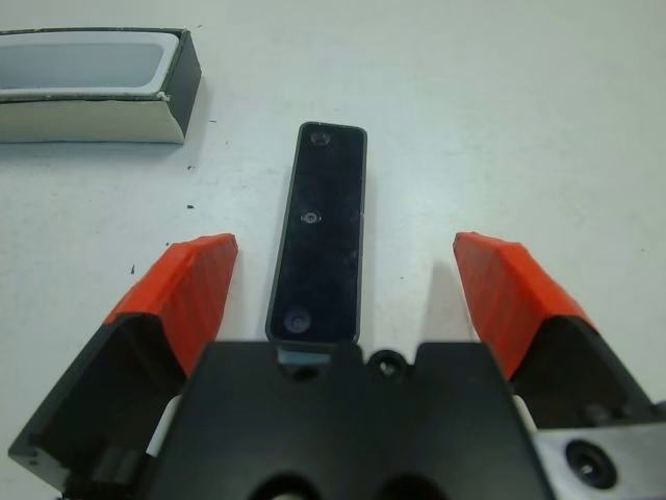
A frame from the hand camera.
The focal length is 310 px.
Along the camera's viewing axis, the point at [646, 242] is 5 in out.
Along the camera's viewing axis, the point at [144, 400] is 3 in out.
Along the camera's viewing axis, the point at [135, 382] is 3 in out.
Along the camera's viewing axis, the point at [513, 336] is 3 in out.
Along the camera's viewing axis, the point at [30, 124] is 5 in out.
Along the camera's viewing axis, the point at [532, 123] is 6 in out.
